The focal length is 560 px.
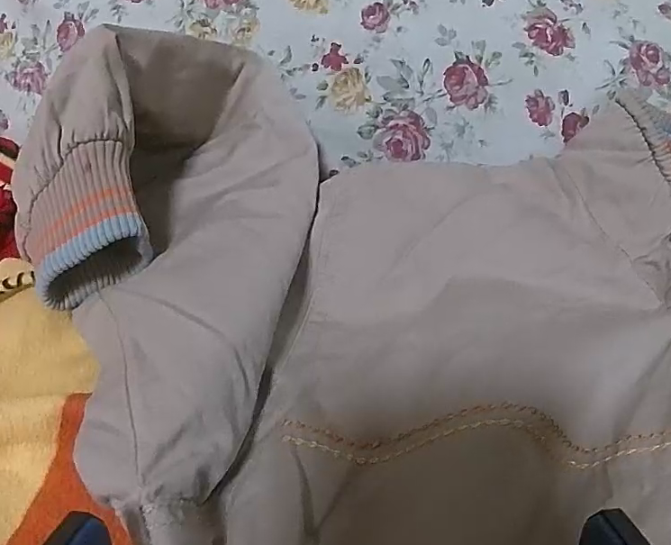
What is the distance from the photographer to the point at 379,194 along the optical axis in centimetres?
25.2

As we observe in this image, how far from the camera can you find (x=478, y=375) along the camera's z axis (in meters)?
0.184

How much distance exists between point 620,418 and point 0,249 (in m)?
0.342

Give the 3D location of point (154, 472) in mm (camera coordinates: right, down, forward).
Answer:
(-44, 47, 123)

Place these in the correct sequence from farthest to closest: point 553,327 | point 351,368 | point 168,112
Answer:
point 168,112
point 553,327
point 351,368

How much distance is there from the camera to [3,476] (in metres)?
0.159

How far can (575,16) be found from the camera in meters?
0.279

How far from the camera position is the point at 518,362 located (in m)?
0.193

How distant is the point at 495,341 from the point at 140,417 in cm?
13.2

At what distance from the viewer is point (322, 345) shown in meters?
0.199

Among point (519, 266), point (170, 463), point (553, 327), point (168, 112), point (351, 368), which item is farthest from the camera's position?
point (168, 112)

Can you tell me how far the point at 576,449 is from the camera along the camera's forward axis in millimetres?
157

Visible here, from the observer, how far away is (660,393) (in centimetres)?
17.8

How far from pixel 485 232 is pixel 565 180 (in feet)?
0.195

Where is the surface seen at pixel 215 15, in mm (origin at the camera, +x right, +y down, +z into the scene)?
(-73, -161, 313)

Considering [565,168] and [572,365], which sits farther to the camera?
[565,168]

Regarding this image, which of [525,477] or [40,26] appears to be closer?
[525,477]

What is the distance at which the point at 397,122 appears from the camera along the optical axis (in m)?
0.305

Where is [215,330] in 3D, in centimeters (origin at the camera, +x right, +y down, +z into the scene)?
(-3.6, 1.7, 16.2)

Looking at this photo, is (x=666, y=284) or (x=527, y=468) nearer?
(x=527, y=468)

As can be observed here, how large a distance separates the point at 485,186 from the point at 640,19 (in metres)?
0.156

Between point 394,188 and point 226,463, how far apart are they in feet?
0.510

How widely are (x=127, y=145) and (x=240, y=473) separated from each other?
0.153 m
